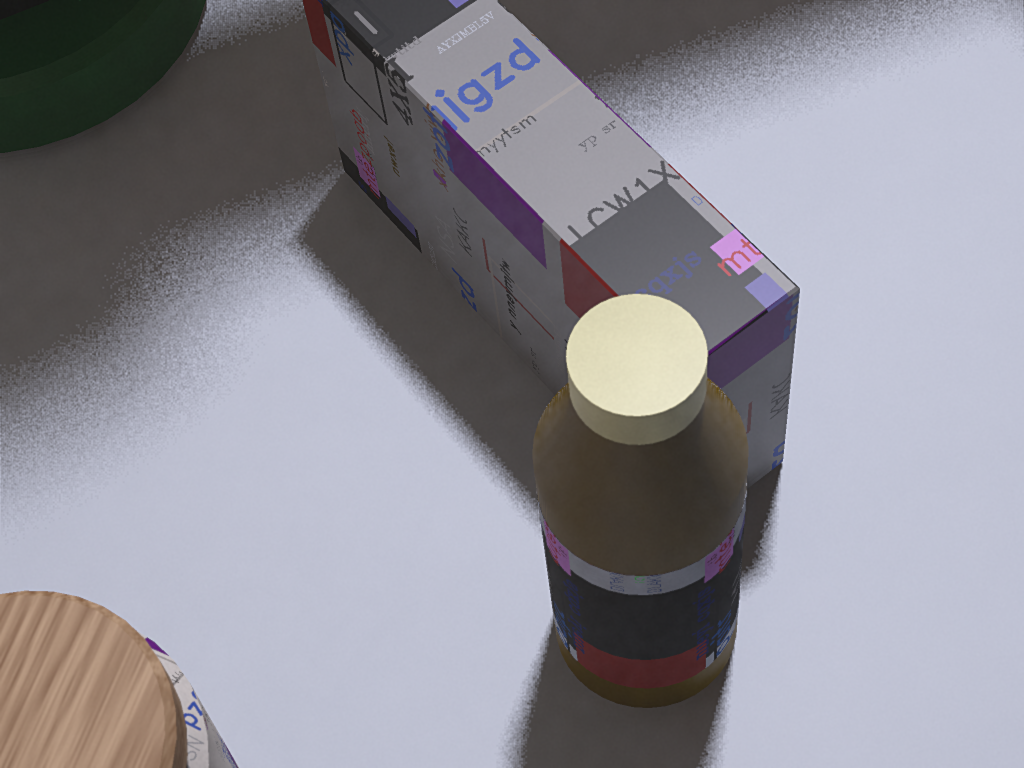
Query: Find the distance between the bottle at column 642, row 505 and the camera.
Result: About 44.8 cm.
Query: Find the distance between the box at column 544, row 195 and the camera.
Result: About 51.5 cm.
Query: Find the distance between the spot at column 570, row 640 and the camera.
Result: About 52.9 cm.
Query: Find the distance between the spot at column 952, row 238 and the camera.
Result: About 61.1 cm.
Query: Find the distance between the spot at column 929, row 552 and the camera.
Result: About 56.1 cm.
